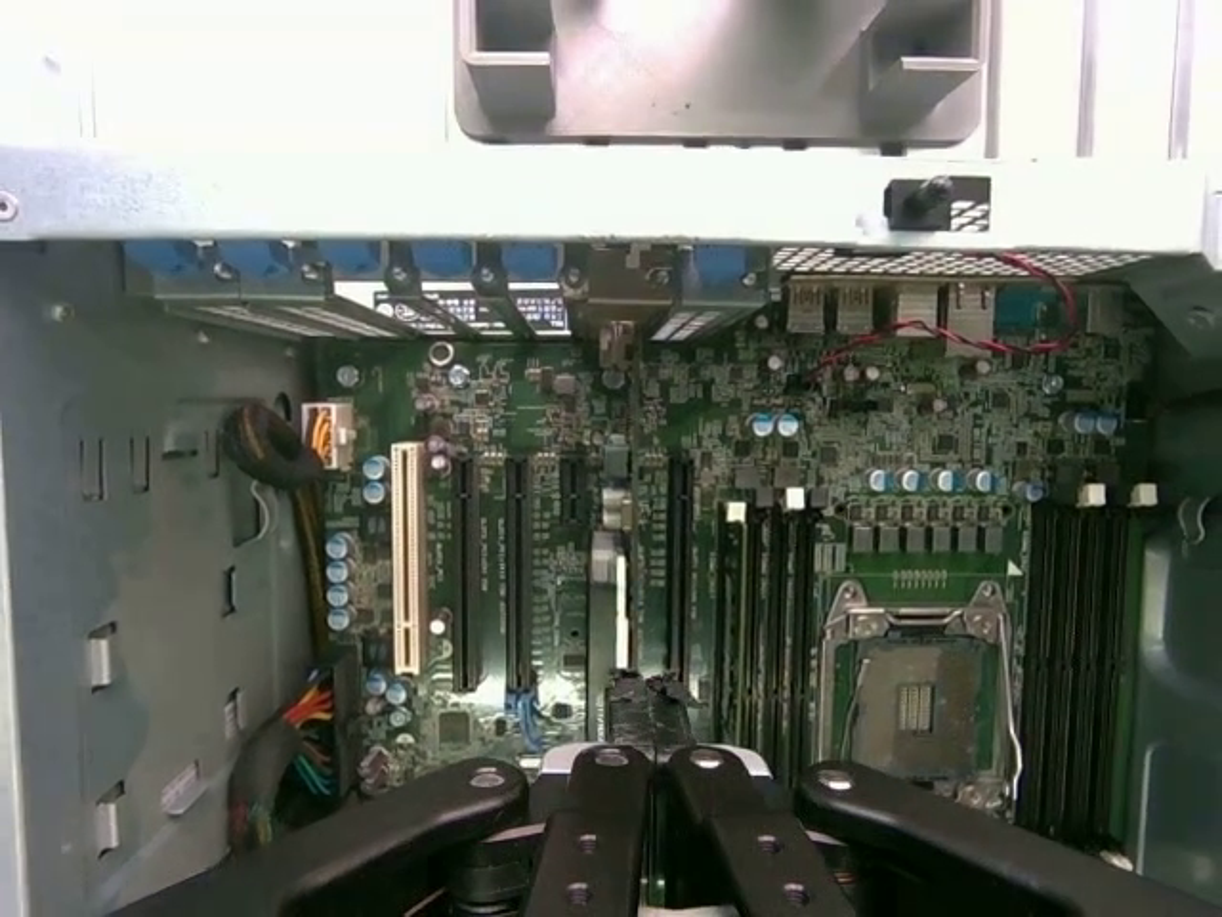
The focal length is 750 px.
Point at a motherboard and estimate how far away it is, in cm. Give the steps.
Location: (770, 514)
Opposite edges: (328, 537), (1034, 554)
Size in pixels = sqrt((1034 - 328)^2 + (554 - 537)^2) = 706 px
Actual size ≈ 27.4 cm
Depth = focal length * actual size / size in pixels = 750 * 27.4 / 706 = 29.1 cm
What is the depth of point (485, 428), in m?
0.286
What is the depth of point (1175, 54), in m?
0.303
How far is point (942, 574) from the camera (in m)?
0.294
